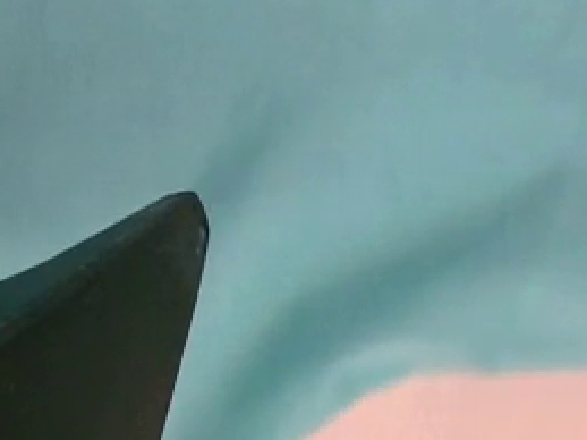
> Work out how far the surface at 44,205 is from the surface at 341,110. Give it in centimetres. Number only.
9.3
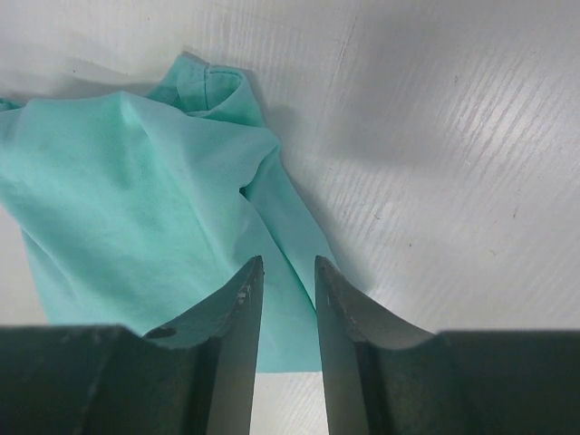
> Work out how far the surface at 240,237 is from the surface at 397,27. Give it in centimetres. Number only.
12.2
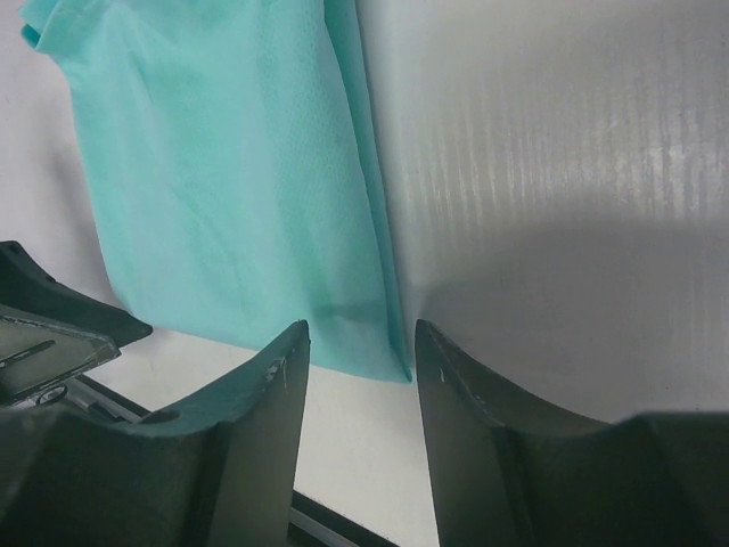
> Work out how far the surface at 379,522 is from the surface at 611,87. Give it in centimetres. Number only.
20.1
